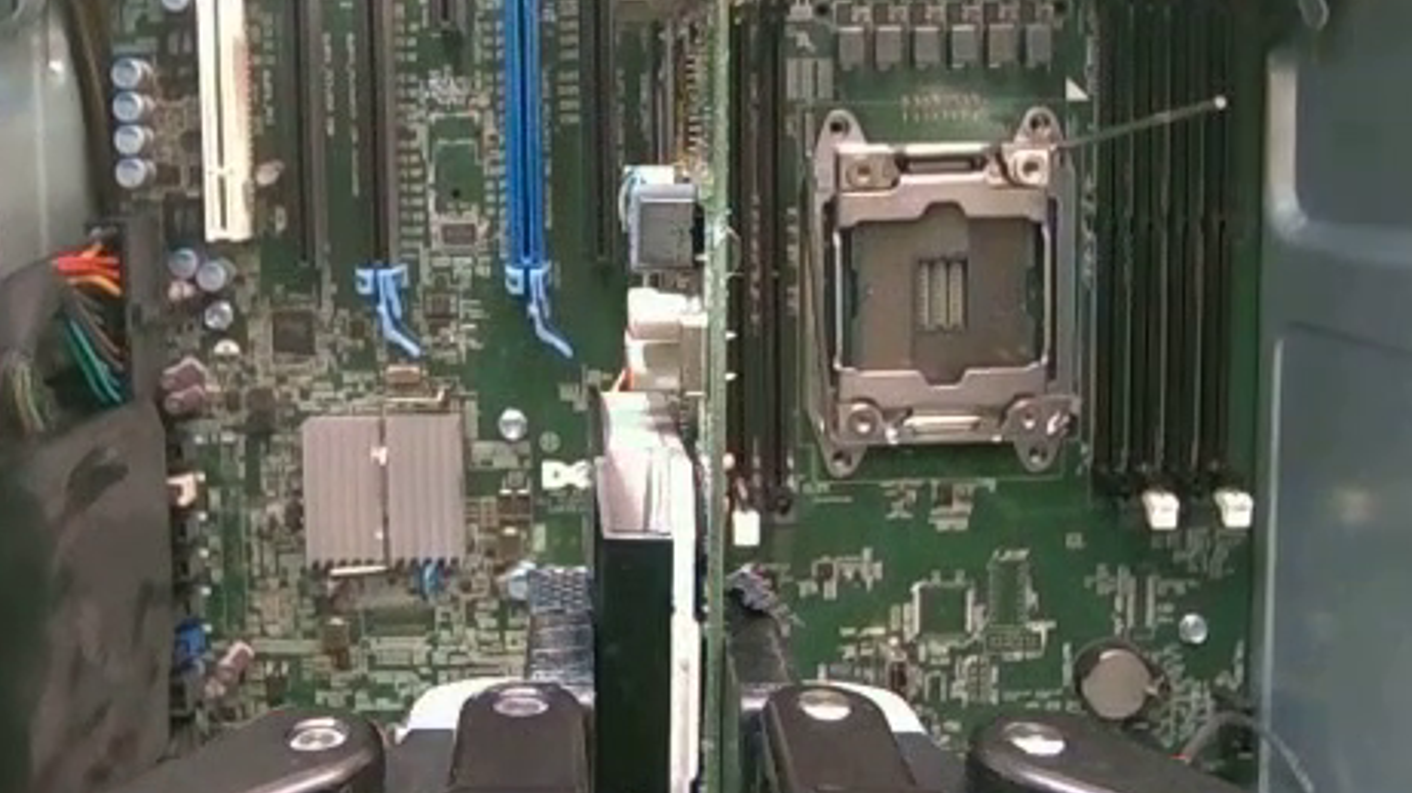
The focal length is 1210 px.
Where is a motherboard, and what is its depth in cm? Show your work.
Pixel: (445, 151)
Edges: (160, 217), (1254, 217)
Span in the image = 1254 - 160 = 1094 px
Actual span ≈ 30.7 cm
Depth = focal length * actual span / span in the image = 1210 * 30.7 / 1094 = 34.0 cm
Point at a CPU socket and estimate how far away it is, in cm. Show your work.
Pixel: (941, 243)
Edges: (937, 146), (941, 443)
Span in the image = sqrt((941 - 937)^2 + (443 - 146)^2) = 297 px
Actual span ≈ 8.3 cm
Depth = focal length * actual span / span in the image = 1210 * 8.3 / 297 = 33.8 cm
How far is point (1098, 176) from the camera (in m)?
0.34
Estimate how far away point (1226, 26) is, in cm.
33.1
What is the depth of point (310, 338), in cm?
34.1
